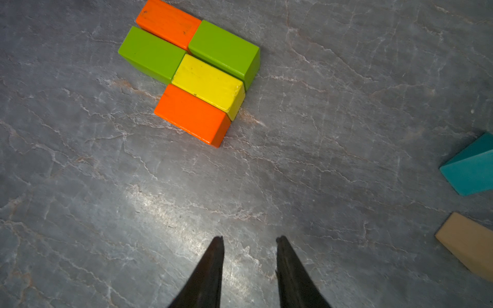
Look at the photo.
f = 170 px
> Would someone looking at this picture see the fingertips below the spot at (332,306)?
No.
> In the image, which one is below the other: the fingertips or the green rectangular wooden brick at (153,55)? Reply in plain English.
In the image, the fingertips are below the green rectangular wooden brick at (153,55).
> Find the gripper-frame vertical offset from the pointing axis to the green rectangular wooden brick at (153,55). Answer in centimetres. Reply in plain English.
The gripper's vertical error to the green rectangular wooden brick at (153,55), expressed in its own frame, is 9.0 centimetres up.
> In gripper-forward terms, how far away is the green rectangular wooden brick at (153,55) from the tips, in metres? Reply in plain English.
Along the tool axis, the green rectangular wooden brick at (153,55) sits beyond the tool tip by 0.118 metres.
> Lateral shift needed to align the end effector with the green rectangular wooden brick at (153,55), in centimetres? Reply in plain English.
The arm's lateral step to align the jaws with the green rectangular wooden brick at (153,55) is 9.0 centimetres to the left.
